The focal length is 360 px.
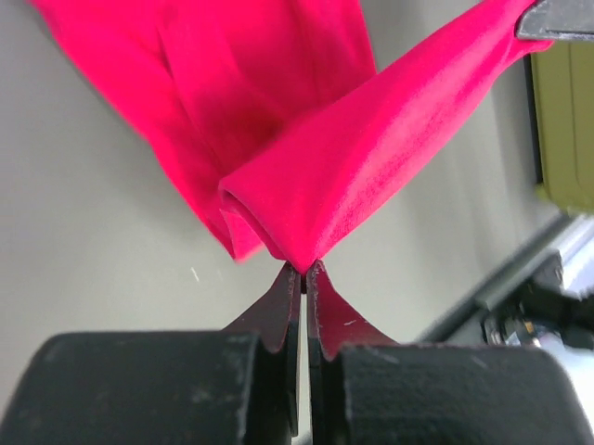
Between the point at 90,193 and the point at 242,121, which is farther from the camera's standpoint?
the point at 242,121

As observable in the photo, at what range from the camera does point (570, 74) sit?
412 millimetres

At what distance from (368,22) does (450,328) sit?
0.374 meters

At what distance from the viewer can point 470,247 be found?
462 millimetres

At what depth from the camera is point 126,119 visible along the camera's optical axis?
0.797 ft

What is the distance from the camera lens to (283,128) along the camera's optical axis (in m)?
0.290

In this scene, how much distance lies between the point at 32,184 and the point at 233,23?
0.575 feet

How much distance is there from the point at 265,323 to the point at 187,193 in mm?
199

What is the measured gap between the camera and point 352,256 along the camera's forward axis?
14.47 inches

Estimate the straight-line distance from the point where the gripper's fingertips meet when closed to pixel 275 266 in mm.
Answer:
179

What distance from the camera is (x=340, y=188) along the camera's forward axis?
140 millimetres

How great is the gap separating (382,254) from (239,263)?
161 millimetres

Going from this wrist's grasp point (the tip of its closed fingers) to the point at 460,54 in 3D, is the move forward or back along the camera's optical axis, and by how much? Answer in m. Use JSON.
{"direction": "forward", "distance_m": 0.021}

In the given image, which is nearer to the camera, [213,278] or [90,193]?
[90,193]

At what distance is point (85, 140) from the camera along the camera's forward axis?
0.779 feet

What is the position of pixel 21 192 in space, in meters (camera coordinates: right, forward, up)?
(-0.176, 0.225, 0.019)

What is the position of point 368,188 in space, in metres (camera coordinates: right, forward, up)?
(0.028, 0.152, 0.014)

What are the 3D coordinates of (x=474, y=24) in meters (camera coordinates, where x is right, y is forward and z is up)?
(0.085, 0.176, 0.098)

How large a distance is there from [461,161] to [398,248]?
0.134 meters

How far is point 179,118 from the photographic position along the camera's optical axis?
0.257 meters

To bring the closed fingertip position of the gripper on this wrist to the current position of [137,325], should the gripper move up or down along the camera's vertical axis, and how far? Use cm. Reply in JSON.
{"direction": "down", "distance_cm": 5.9}

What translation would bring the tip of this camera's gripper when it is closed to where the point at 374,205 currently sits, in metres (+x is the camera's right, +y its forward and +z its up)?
(0.031, 0.009, 0.027)

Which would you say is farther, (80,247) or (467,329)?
(467,329)

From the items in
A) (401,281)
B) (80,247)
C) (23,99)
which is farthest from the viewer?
(401,281)

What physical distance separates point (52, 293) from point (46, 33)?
165 millimetres

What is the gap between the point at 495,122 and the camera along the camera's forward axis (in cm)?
44.6

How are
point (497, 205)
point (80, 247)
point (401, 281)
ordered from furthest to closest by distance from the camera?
point (497, 205)
point (401, 281)
point (80, 247)
